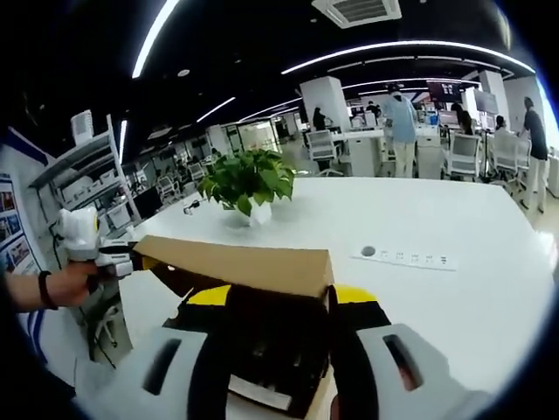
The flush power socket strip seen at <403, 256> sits 0.372 metres from the camera.
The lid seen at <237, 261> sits 0.133 metres from the camera.
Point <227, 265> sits 0.132 metres from the camera.
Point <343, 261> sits 0.434 metres from the camera.
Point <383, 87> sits 4.408 metres from the camera.
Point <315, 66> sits 3.687 metres from the camera.
